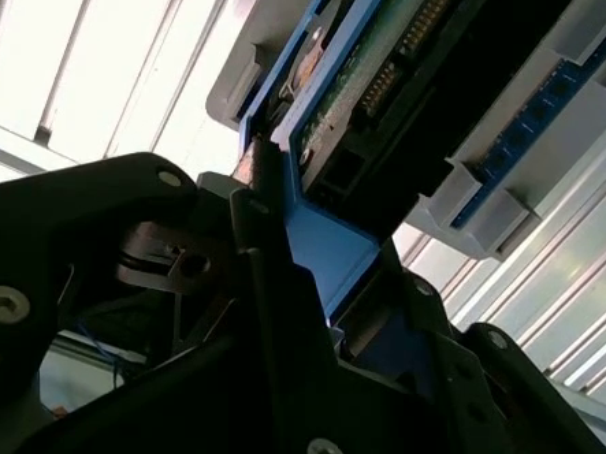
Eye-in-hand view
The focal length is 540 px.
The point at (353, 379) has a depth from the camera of 0.088 metres.
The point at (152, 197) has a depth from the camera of 0.100 metres.
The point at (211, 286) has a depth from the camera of 0.110 metres.
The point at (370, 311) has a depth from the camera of 0.130 metres.
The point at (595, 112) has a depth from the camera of 0.317 metres.
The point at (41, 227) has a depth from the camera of 0.081 metres.
